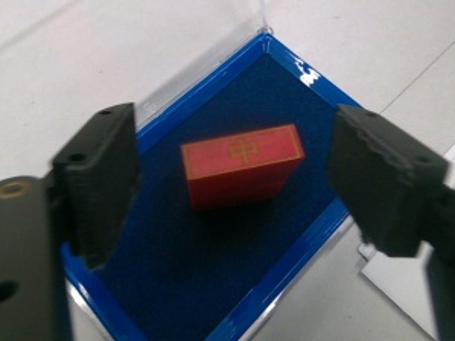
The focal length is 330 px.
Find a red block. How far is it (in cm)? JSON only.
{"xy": [239, 165], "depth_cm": 9.6}
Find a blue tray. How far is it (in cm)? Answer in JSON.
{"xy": [197, 271], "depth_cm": 11.8}
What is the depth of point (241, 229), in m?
0.124
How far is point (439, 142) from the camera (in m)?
0.153
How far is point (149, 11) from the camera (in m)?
0.181
